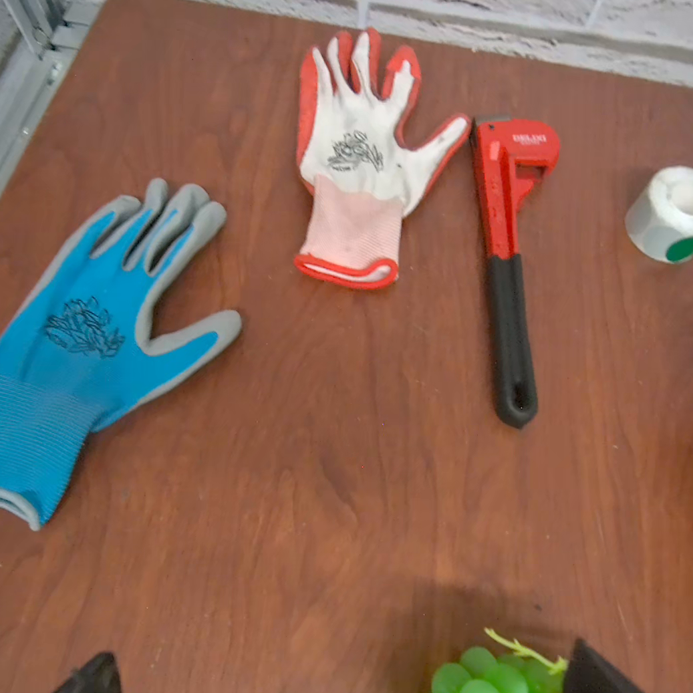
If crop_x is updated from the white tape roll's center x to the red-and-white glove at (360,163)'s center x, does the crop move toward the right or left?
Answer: left
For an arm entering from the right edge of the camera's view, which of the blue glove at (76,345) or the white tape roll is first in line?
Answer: the white tape roll
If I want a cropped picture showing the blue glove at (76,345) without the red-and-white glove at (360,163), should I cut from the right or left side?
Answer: right
